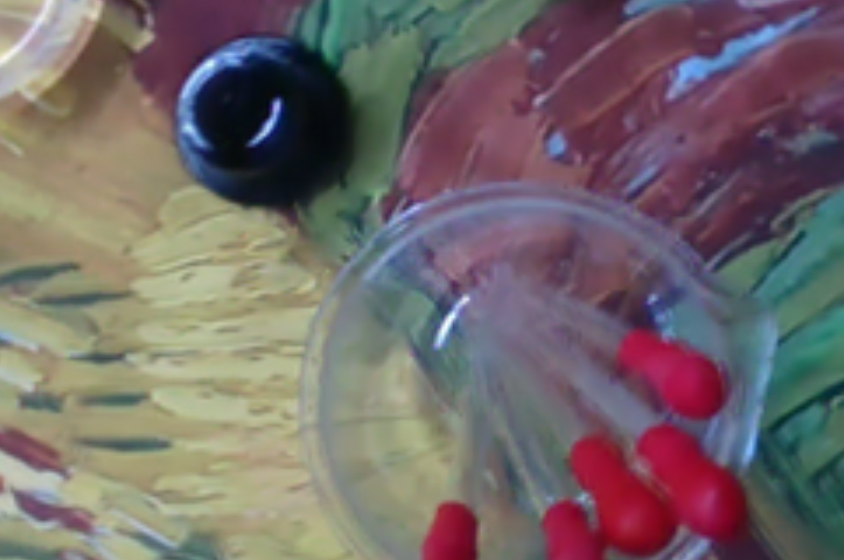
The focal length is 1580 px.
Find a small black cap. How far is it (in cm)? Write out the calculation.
Position in the image: (260, 96)
Endpoints: (176, 120), (348, 120)
Apparent size = 348 - 176 = 172 px
Physical size ~ 4.3 cm
Distance = focal length * physical size / apparent size = 1580 * 4.3 / 172 = 39.5 cm
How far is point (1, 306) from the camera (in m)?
0.413
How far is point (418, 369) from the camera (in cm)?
40.6
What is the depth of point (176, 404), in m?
0.411
